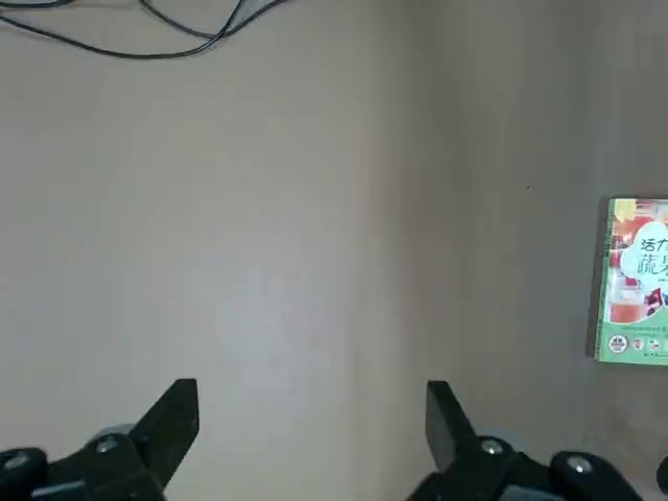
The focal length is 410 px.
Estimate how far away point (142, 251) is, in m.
0.595
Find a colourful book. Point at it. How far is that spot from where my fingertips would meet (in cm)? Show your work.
Where the fingertips would meet: at (314, 387), depth ~ 15.6 cm
Colourful book: at (629, 300), depth ~ 58.2 cm
Ahead = object depth - fingertip depth = 58.2 - 15.6 = 42.6 cm
Right of the fingertips ~ 43.5 cm
Down from the fingertips ~ 1.3 cm
Distance = sqrt(ahead**2 + right**2 + down**2) = sqrt(42.6**2 + 43.5**2 + 1.3**2) = 60.9 cm
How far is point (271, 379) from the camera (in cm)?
61.2
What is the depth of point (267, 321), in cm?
60.3
